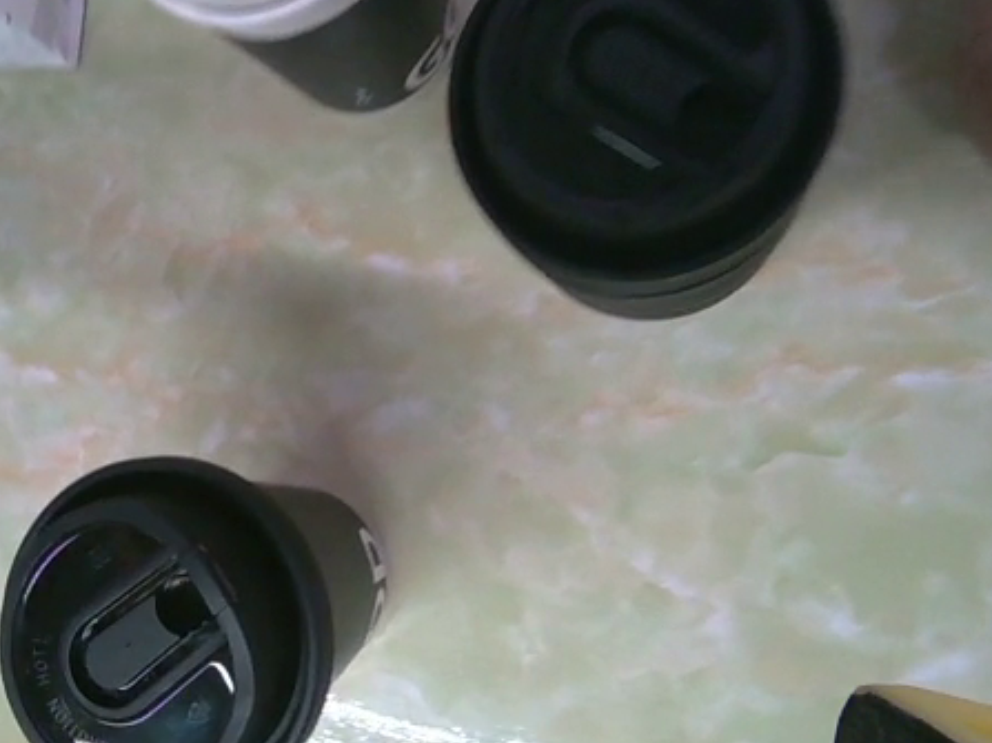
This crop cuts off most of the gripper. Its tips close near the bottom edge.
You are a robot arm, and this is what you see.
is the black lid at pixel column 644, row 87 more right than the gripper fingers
yes
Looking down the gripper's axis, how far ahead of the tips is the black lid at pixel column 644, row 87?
12.8 cm
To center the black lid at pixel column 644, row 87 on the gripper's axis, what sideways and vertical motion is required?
right: 5.3 cm / up: 5.5 cm
